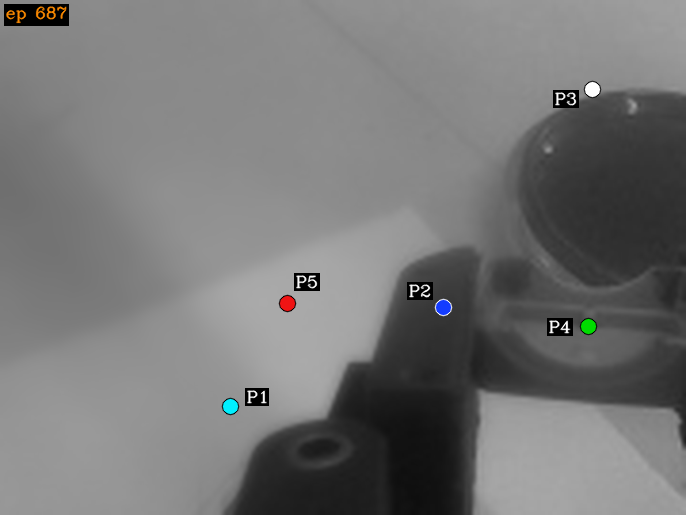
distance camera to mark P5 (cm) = 17.6
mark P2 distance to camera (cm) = 7.8
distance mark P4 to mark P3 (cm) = 16.8
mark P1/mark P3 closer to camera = mark P1
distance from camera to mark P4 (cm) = 7.7
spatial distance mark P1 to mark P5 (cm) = 2.7
